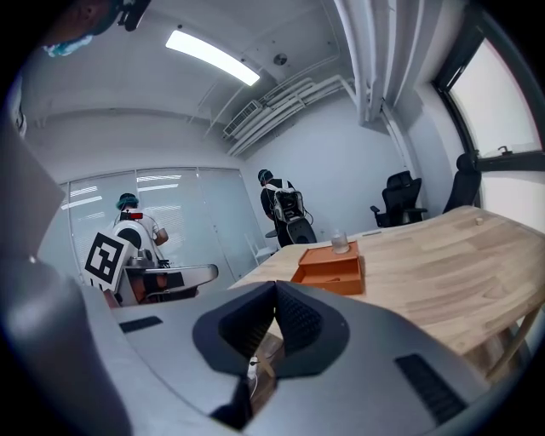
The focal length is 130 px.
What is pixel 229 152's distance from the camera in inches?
104.87

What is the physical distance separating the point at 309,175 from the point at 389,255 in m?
2.163

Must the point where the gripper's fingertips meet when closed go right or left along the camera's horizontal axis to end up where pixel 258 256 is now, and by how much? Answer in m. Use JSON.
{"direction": "left", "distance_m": 0.271}

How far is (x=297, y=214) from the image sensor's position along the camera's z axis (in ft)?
5.155

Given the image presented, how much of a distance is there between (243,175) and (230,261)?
77.76 inches

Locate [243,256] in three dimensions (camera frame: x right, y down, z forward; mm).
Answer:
(-643, 796, 2543)

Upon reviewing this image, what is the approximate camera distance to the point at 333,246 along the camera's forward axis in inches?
19.68

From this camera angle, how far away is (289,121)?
230.5cm

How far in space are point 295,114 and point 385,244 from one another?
2.828 meters

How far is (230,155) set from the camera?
9.144ft

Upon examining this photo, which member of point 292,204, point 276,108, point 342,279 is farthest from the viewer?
point 276,108

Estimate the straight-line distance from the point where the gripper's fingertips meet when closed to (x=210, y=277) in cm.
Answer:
11.3

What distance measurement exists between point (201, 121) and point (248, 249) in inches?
123.77

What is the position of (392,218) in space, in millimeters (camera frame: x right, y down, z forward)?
(1432, 5, 1232)

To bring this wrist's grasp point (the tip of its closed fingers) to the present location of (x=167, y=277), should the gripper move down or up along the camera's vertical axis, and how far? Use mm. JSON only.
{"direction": "down", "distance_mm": 21}

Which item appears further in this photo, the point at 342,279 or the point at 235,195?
the point at 235,195

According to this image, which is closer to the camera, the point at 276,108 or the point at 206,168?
the point at 276,108

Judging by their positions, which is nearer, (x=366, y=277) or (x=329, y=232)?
(x=366, y=277)

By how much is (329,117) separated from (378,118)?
2.768ft

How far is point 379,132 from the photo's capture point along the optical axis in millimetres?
1504

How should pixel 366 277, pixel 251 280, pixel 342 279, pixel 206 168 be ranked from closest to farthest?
pixel 366 277 → pixel 342 279 → pixel 251 280 → pixel 206 168

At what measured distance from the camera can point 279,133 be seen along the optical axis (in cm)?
247.9

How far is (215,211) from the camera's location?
2.312 meters

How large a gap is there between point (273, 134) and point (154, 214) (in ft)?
9.009

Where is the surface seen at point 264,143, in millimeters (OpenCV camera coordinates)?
(-231, -1721, 2722)

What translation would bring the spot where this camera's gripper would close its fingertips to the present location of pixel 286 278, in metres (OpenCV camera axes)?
(0.064, 0.234, 0.465)

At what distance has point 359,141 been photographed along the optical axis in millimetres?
1722
